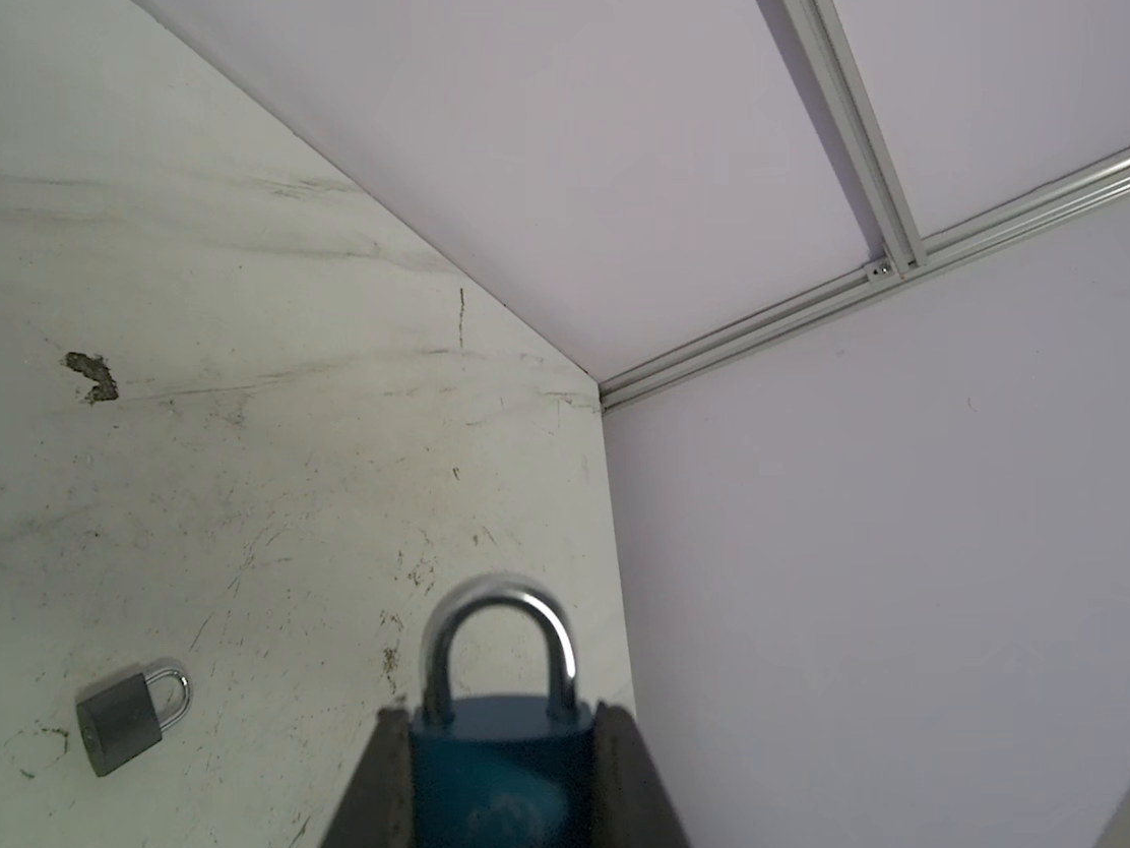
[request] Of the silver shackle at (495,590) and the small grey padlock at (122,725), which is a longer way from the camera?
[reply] small grey padlock
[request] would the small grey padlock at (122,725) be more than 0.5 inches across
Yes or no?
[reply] Yes.
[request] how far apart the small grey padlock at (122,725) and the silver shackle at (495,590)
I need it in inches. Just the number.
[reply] 11.9
